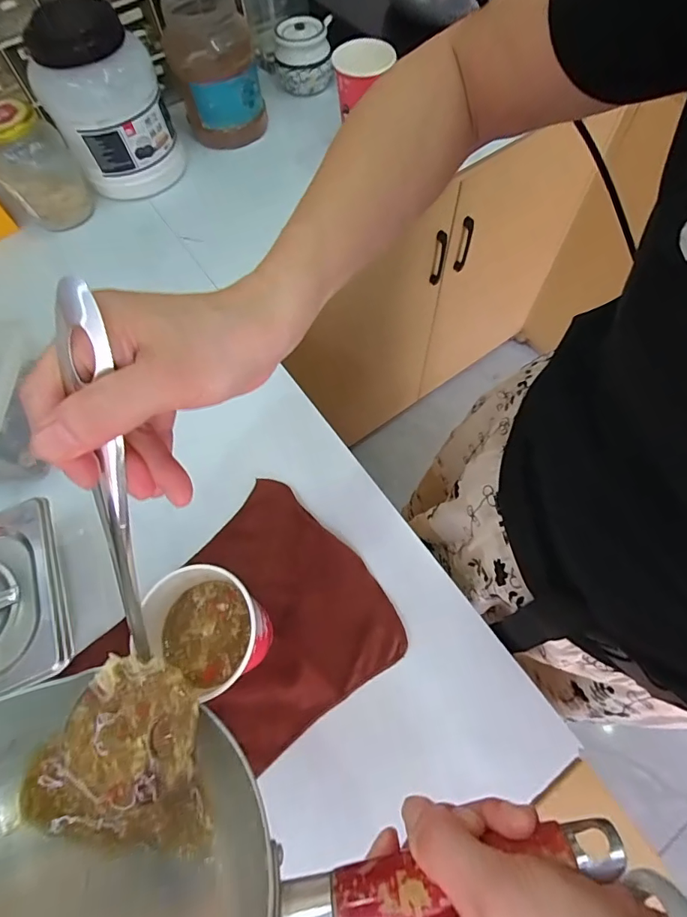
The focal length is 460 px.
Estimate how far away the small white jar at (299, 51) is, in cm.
76.2
